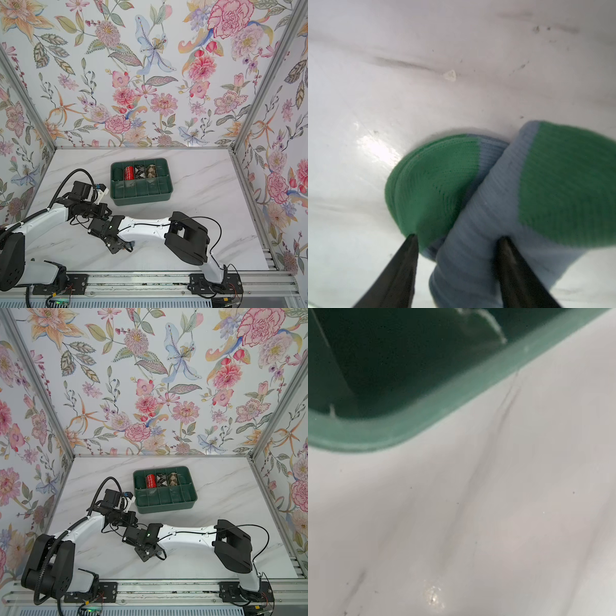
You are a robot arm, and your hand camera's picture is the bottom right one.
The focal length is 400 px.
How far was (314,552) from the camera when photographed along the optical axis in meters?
0.142

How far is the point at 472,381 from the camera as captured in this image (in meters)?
0.084

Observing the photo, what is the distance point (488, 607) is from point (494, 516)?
0.133ft

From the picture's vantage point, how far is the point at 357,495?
0.156m

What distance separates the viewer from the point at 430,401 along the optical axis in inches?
3.03

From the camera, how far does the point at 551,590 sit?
0.226 metres

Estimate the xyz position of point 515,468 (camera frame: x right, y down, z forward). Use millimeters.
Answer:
(24, 4, 214)

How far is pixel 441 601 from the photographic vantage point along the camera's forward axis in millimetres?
179

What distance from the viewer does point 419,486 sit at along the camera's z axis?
175 mm

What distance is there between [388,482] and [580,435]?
128mm

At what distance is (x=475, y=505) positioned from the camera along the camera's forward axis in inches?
7.69

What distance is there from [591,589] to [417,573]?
0.121 metres

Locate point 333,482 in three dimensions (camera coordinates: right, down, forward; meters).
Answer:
(-0.050, 0.008, 0.149)

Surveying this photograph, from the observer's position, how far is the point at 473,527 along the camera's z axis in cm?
19.4

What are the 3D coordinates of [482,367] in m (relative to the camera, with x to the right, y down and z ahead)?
(0.003, -0.018, 0.086)
